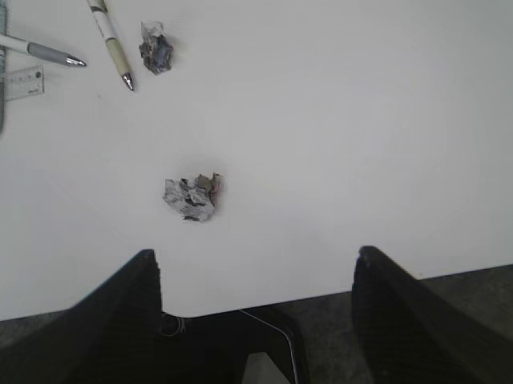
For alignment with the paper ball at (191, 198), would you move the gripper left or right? left
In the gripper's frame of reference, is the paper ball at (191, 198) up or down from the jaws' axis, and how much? 8.3 cm down
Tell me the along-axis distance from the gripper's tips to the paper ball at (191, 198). 20.0 cm
